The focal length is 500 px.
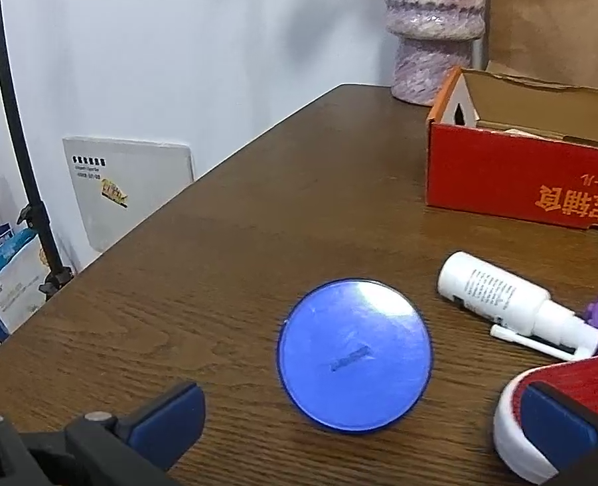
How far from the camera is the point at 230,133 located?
3.027 feet

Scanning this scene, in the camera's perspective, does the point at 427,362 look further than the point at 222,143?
No

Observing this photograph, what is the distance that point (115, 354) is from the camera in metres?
0.263

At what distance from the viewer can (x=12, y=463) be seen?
0.072 metres

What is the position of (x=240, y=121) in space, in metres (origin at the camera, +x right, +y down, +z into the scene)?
(-0.111, -0.225, 0.899)

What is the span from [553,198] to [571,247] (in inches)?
1.60

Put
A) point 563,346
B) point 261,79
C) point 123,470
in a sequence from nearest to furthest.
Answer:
point 123,470 < point 563,346 < point 261,79

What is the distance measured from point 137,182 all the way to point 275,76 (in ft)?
1.465

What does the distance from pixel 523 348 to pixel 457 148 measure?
0.164 m

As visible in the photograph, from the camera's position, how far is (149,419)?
0.357 feet

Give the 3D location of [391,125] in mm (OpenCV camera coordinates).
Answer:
(105, -137, 554)

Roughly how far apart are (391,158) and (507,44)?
0.931ft

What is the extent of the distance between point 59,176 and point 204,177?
97.3 cm

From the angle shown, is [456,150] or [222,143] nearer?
[456,150]

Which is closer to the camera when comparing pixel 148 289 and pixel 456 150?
pixel 148 289

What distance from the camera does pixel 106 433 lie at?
8.8cm

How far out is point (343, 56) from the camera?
2.470 feet

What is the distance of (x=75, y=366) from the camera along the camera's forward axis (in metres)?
0.256

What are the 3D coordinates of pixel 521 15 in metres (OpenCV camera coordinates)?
(0.280, -0.303, 0.552)

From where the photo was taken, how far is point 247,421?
21.9cm

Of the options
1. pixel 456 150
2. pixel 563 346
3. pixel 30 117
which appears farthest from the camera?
pixel 30 117

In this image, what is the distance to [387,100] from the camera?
64.6cm

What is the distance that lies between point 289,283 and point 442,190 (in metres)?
0.145
